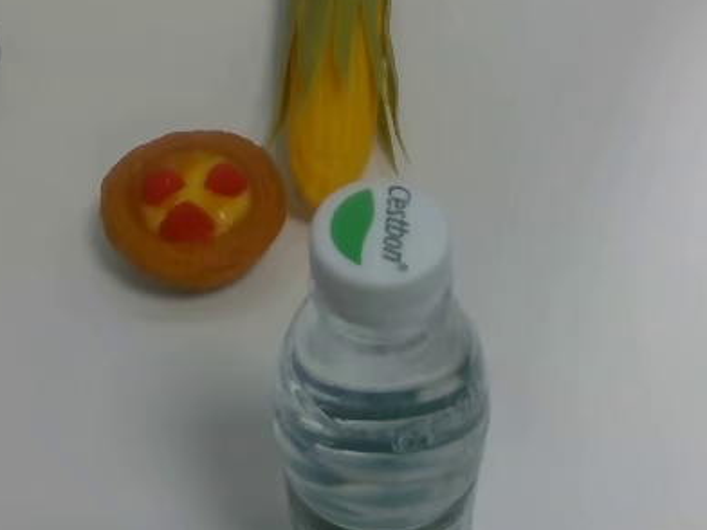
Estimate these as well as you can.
Operator: does point x=489, y=54 sit closer to the lens than point x=359, y=137 does
Write 1 for yes and 0 for no.
Robot: 0
Operator: Camera-to-point x=558, y=49 range, in mm? Roughly is fine. Just the number.
Robot: 548
Operator: What's farther from the viewpoint: point x=617, y=74 or point x=671, y=516?
Robot: point x=617, y=74
Operator: What's the depth of point x=201, y=92 in this frame, in mm? Roughly is fine. Just the number.
Robot: 529
Operator: What's the distance from my viewpoint to point x=152, y=44, in mm? Roughly is fine. Just the number.
Robot: 552
Operator: Please determine how far apart point x=201, y=92 and point x=671, y=516 are. I need it in mm. Roughly is fine. Just the number.
Robot: 292
